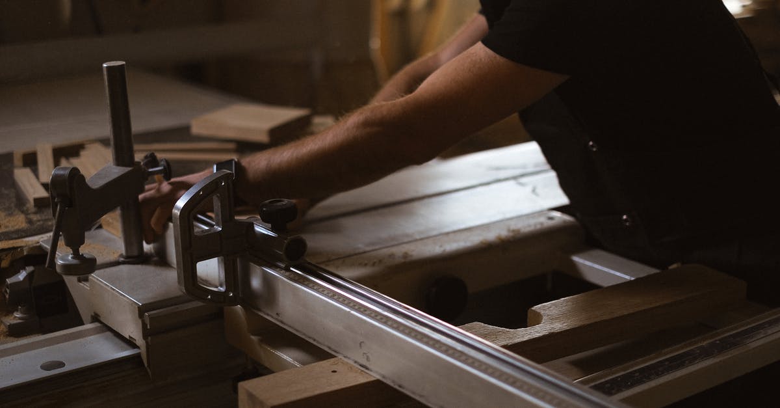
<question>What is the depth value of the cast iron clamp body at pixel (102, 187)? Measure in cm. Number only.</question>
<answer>173.7</answer>
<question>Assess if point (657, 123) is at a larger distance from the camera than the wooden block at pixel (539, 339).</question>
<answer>Yep</answer>
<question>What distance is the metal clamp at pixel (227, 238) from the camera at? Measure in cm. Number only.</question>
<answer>168.8</answer>
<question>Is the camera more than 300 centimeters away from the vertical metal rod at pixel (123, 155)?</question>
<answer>Nope</answer>
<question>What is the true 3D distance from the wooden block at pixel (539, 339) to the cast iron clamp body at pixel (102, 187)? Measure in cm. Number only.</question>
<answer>61.6</answer>
